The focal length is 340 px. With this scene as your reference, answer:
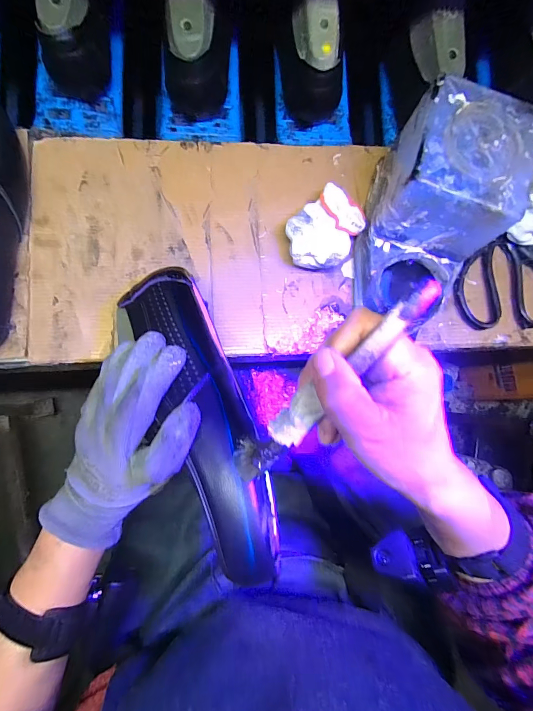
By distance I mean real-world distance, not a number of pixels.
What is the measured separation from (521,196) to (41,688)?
0.529 meters

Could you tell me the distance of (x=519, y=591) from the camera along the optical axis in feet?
0.715

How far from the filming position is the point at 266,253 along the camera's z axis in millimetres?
371

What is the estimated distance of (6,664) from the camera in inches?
9.46

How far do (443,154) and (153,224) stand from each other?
0.276m

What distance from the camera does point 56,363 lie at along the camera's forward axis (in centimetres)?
33.5

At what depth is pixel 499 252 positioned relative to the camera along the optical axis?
0.397m

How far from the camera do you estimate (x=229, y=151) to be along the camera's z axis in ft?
1.258

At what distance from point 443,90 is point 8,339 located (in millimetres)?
447

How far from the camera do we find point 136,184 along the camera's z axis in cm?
37.0

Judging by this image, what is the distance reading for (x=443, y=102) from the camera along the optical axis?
283mm

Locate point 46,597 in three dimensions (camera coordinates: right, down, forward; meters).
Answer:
(-0.168, 0.186, 0.256)

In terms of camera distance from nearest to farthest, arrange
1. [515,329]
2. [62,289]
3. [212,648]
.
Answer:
1. [212,648]
2. [62,289]
3. [515,329]

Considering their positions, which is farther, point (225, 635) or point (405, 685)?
point (225, 635)

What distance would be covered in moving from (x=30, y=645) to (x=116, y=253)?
0.339 metres

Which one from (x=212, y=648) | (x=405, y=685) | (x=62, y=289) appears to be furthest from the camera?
(x=62, y=289)

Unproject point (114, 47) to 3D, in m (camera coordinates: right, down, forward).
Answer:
(-0.181, -0.366, 0.418)

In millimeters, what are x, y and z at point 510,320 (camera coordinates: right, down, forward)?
(275, -39, 385)

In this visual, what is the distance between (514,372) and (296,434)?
35.52 inches

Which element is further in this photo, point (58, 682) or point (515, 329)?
point (515, 329)

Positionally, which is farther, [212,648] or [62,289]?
[62,289]

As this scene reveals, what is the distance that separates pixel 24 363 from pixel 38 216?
0.496ft

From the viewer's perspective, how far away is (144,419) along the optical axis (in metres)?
0.234
